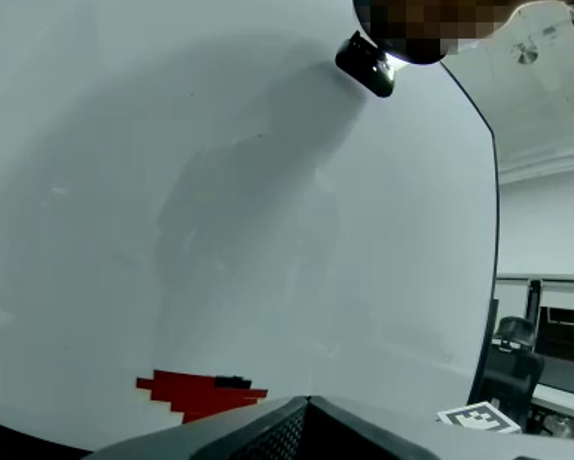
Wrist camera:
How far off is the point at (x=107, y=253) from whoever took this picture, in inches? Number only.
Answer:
6
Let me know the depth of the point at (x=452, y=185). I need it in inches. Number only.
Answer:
14
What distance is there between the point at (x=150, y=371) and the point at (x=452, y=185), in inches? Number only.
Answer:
20
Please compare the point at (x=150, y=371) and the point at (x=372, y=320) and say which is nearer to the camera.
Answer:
point at (x=150, y=371)
